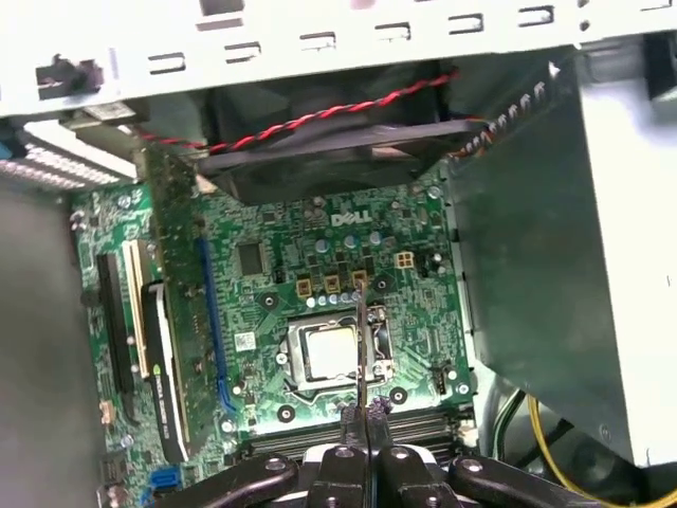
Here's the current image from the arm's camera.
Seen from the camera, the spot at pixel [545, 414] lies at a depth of 29.2cm.
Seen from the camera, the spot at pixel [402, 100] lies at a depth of 13.4cm.
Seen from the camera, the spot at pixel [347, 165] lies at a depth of 17.1cm.
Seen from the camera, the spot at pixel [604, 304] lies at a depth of 14.3cm.
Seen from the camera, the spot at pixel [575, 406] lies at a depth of 17.0cm.
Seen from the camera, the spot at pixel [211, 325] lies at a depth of 26.1cm.
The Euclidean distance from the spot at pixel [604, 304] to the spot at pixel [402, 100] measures 9.8cm.
